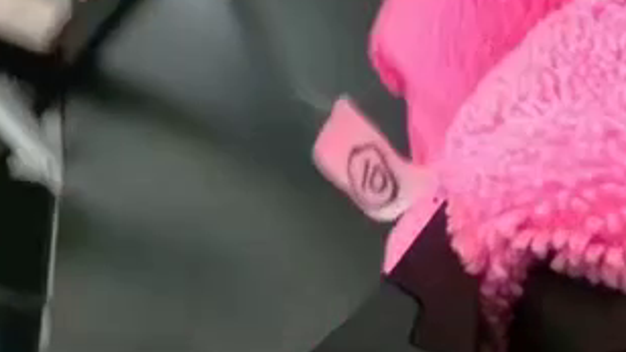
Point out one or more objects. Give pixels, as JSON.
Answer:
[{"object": "small pink sewn-in label", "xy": [366, 171]}]

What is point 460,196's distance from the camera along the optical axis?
0.277ft

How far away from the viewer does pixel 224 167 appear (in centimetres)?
39.7

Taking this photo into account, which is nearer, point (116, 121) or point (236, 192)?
point (236, 192)

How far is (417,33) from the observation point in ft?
0.387

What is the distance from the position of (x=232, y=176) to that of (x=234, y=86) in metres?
0.061

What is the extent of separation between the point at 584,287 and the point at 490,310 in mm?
13

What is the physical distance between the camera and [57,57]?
0.630 m

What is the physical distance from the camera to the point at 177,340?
385mm

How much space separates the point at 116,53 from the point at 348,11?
0.972ft

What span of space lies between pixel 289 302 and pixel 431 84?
22.1 cm

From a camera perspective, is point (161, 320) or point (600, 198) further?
point (161, 320)

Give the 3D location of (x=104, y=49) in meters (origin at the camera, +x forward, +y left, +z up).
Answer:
(0.601, 0.179, 0.112)

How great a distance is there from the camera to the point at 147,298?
42.3cm

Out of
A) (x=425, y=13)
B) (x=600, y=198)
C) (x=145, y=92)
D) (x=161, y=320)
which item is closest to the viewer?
(x=600, y=198)

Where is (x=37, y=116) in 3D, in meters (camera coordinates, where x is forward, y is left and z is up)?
(0.625, 0.241, 0.054)

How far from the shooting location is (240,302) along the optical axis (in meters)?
0.349

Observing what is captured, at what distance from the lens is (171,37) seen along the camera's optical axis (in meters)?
0.503
